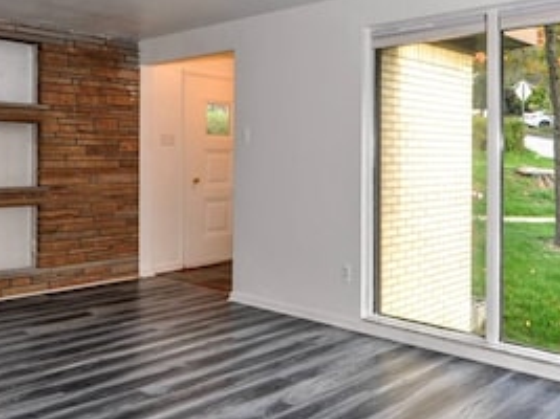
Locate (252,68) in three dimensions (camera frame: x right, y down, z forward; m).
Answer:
(-0.23, -1.24, 5.42)

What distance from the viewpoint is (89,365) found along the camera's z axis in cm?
399

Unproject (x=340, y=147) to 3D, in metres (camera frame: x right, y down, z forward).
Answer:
(0.47, -0.48, 4.79)

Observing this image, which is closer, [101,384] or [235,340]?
[101,384]

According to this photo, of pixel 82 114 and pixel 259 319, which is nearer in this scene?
pixel 259 319

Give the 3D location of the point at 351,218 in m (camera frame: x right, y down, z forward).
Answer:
(0.54, 0.06, 4.74)

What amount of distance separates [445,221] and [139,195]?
3.46 m

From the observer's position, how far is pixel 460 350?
163 inches

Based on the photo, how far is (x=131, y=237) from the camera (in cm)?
662

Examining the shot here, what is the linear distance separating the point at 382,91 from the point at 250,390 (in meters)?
2.38

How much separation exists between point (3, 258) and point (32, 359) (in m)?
2.18

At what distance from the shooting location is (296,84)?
5082 millimetres

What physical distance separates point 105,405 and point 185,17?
3.39m

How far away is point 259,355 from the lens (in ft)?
13.6

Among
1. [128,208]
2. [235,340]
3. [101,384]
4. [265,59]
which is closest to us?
[101,384]

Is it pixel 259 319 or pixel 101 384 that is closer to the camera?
pixel 101 384

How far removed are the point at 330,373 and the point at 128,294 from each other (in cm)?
273

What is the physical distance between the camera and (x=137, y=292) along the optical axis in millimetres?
6045

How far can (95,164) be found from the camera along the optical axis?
6.27 m

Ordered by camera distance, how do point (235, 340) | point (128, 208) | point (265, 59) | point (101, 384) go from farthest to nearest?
point (128, 208) > point (265, 59) > point (235, 340) > point (101, 384)

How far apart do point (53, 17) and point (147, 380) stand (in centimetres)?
343

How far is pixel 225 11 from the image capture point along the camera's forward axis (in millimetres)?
5195

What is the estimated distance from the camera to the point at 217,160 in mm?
7389
